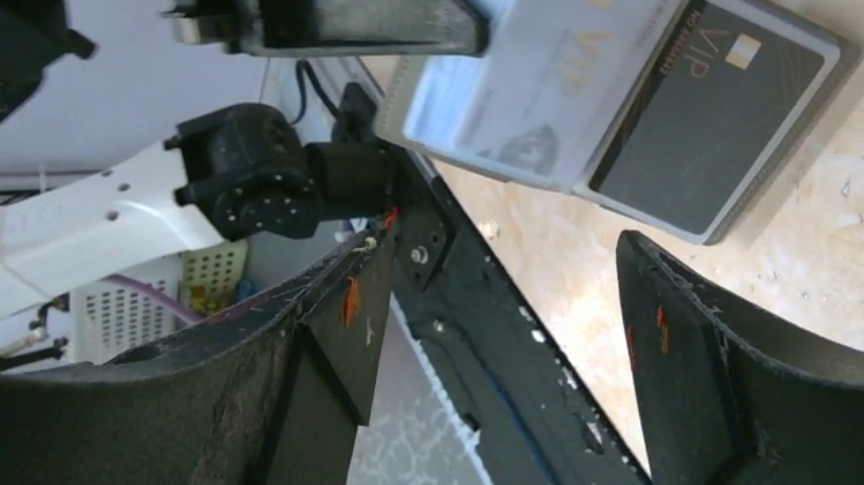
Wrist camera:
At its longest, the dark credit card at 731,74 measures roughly 3.2 in.
